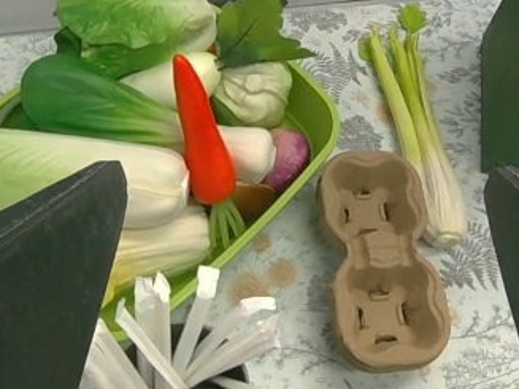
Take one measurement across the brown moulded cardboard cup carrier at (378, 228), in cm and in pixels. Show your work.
True size ≈ 21.6 cm
Edges: (368, 151), (399, 371)
Size in pixels = √((399 - 368)² + (371 - 151)²) = 222 px
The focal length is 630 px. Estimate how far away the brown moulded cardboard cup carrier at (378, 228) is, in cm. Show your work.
Depth = focal length × true size / size in pixels = 630 × 21.6 / 222 = 61.3 cm
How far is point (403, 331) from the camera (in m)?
0.601
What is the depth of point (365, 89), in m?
0.797
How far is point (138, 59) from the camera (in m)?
0.616
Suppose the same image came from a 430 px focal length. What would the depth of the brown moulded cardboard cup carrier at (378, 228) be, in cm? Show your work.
Depth = focal length × true size / size in pixels = 430 × 21.6 / 222 = 41.8 cm
